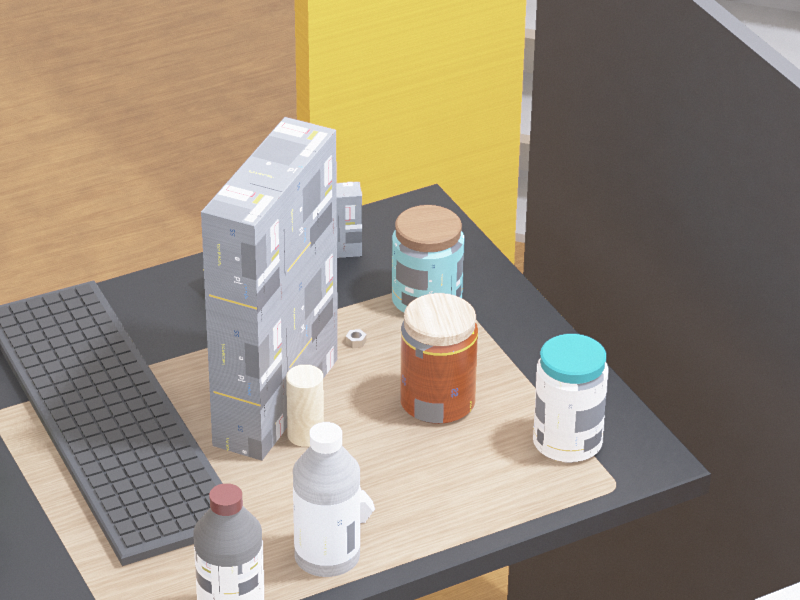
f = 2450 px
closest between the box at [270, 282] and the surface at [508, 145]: the box at [270, 282]
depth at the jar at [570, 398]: 8.0 feet
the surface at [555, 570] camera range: 10.6 feet
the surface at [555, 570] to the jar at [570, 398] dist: 2.7 feet
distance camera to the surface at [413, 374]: 8.2 feet
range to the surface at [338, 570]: 7.7 feet
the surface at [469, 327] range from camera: 8.1 feet
